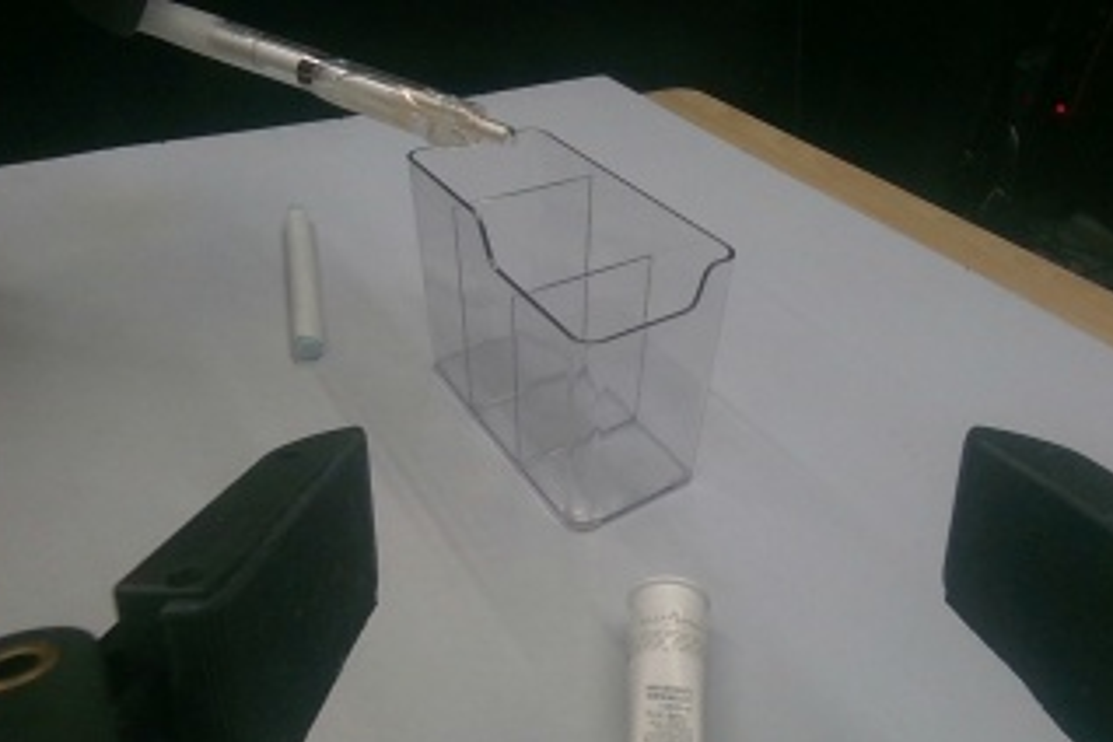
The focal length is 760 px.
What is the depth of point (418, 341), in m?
0.38
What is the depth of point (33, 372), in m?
0.34
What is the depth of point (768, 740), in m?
0.23
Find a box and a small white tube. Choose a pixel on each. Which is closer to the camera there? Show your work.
Box: pixel (579, 278), depth: about 26.8 cm
Small white tube: pixel (670, 603), depth: about 23.2 cm
Compare the depths: 23.2 < 26.8
Closer: small white tube
